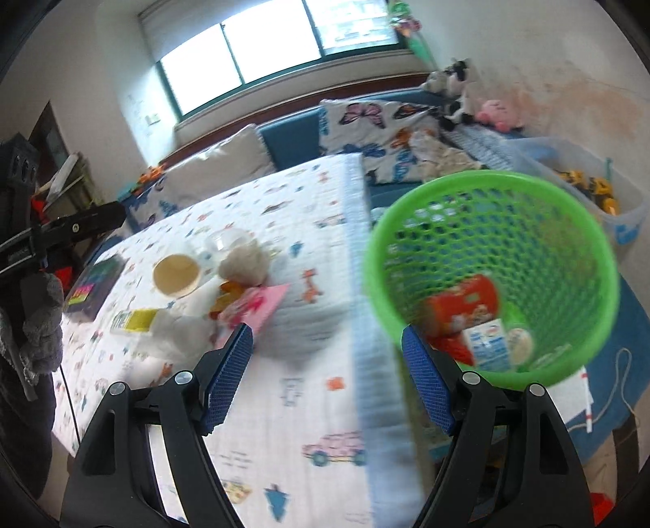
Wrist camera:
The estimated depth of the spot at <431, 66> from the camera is 111.2 centimetres.
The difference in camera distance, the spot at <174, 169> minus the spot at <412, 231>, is 85.5 centimetres.
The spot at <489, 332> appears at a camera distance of 29.2 centimetres.
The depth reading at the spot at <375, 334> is 20.4 centimetres.
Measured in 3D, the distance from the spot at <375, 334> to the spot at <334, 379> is 5.2 centimetres.
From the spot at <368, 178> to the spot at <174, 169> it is 105.4 centimetres.
